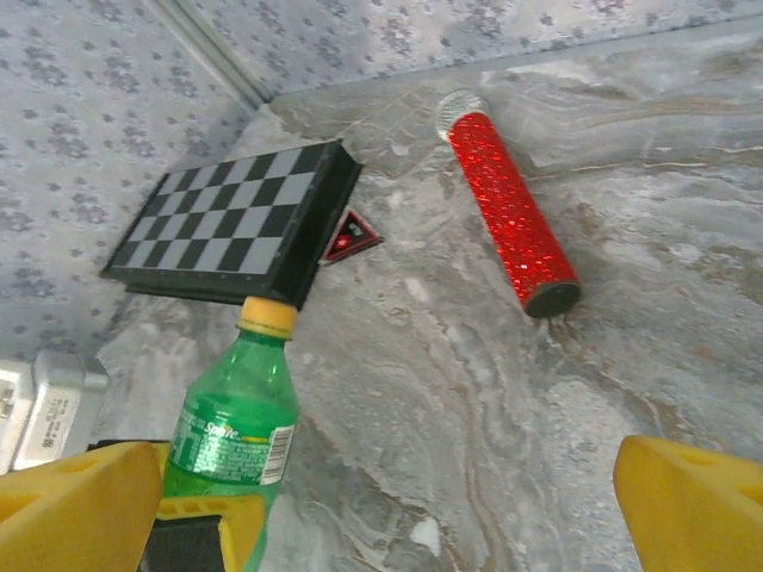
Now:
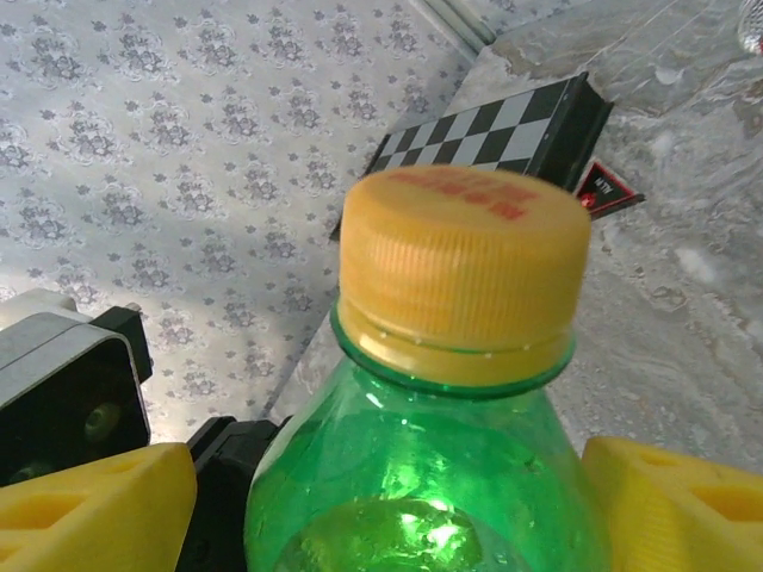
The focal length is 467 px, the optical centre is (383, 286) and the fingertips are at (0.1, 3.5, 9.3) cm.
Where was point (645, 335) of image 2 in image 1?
[385, 345]
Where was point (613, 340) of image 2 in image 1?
[363, 351]
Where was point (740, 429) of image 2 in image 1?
[444, 405]
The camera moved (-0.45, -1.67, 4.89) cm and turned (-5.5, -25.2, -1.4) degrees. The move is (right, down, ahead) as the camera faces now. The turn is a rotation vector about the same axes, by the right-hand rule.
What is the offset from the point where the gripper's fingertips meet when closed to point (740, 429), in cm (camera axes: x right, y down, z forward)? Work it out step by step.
Match in image 1: (444, 405)
Lens distortion: too large to triangulate
Estimated depth ≈ 22.9 cm
Right of the camera ≈ 17.8 cm
Down from the camera ≈ 7.1 cm
From the fingertips = (right, down, depth) - fingertips = (17.8, 7.1, 22.9) - (0.1, 3.5, 9.3) = (17.7, 3.6, 13.6) cm
If I closed now, would that point be between the fingertips? no
